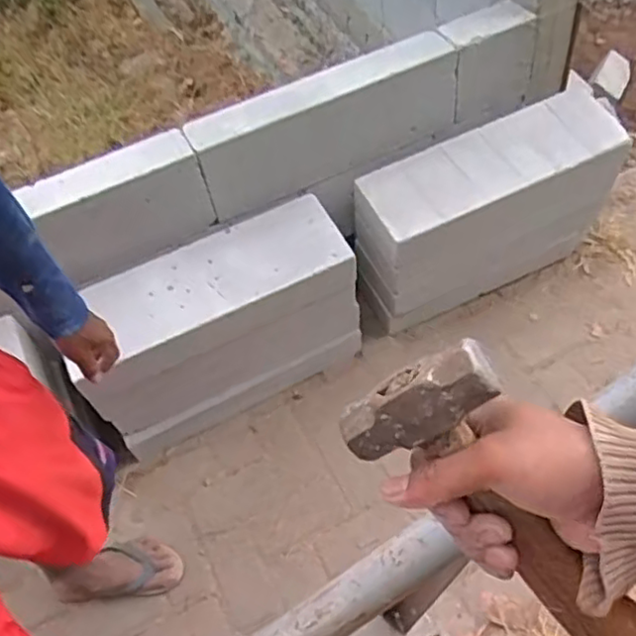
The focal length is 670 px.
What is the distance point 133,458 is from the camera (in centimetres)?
147.0

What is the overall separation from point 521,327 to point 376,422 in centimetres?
137.1

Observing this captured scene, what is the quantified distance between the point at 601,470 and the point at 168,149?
1.10 m

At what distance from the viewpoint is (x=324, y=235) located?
1.34 meters

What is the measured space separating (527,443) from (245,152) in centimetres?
108.5

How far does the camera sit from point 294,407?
1.58 metres

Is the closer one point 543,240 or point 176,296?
point 176,296

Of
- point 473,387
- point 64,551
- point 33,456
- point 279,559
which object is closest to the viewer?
point 473,387

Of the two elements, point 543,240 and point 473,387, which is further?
point 543,240

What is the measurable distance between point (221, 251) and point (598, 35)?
1591 millimetres

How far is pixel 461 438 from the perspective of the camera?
0.35 m

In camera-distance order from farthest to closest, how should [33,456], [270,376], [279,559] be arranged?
[270,376]
[279,559]
[33,456]

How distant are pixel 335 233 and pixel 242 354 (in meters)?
0.32

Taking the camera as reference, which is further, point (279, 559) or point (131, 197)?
point (279, 559)

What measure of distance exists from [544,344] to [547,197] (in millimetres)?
358

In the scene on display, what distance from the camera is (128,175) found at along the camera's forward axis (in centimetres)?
125.2

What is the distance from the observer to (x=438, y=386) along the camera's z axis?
0.34 m

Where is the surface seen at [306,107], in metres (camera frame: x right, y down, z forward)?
(-0.023, -0.419, 1.328)

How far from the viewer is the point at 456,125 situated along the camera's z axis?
147.9 cm

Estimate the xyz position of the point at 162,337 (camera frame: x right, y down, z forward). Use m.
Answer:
(-0.288, 0.036, 1.236)

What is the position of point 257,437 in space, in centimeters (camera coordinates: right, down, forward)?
(-13.9, 27.3, 152.6)

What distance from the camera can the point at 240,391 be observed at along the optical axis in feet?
4.98

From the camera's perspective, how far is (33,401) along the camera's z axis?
0.89 m
